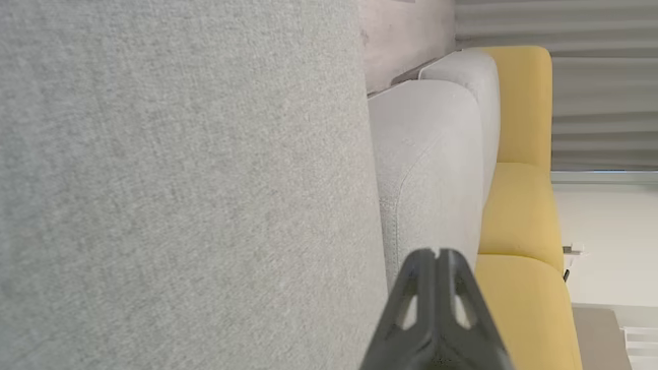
<question>how far is the spot at 62,113 from the spot at 494,363 in real life</question>
<answer>Best guess: 12.9 cm.</answer>
<question>Is it the case that the spot at 186,211 is closer to the camera than the spot at 62,113? Answer yes or no.</question>
<answer>No</answer>
<question>If you stretched a string from the spot at 186,211 straight to the spot at 535,22, how long would it be?</question>
<answer>The distance is about 362.6 cm.</answer>
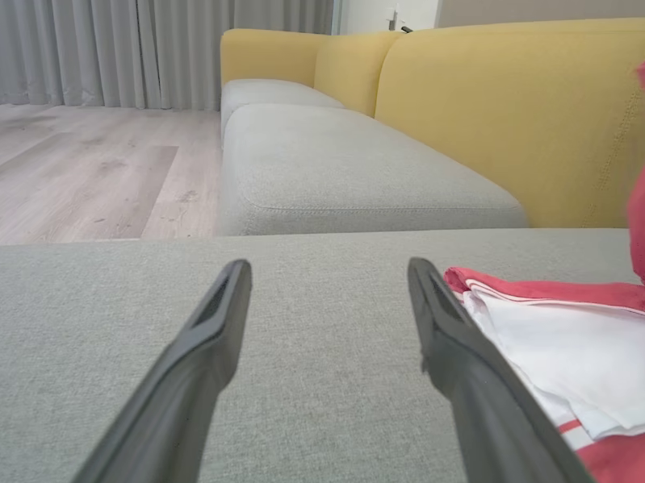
<question>how far is the spot at 363,346 from the spot at 341,424 in real life</question>
<answer>Best guess: 6.2 cm.</answer>
<question>Is it the case that the spot at 25,384 is closer to the camera than the spot at 391,104? Answer yes or no.</question>
<answer>Yes</answer>
<question>If you stretched a string from the spot at 182,182 straight to the spot at 391,104, how long would it be?</question>
<answer>The distance is about 93.3 cm.</answer>
